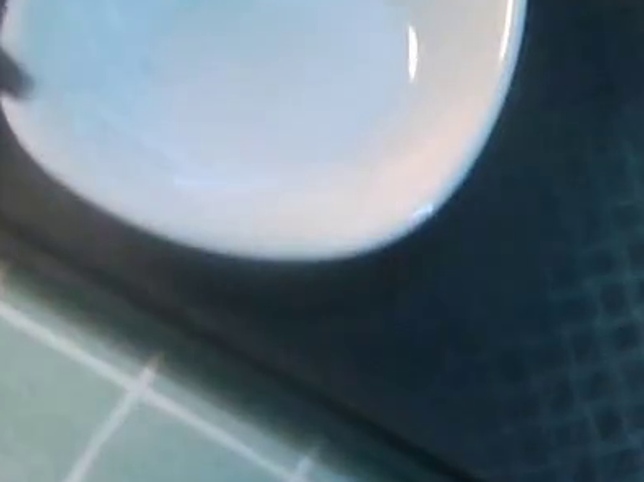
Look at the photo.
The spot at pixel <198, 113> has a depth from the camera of 0.408 metres.
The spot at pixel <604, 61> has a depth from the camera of 0.407 metres.
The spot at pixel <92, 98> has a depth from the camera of 0.404 metres.
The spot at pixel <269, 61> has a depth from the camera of 0.411 metres.
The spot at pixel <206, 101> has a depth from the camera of 0.409 metres.
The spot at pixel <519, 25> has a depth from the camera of 0.384 metres.
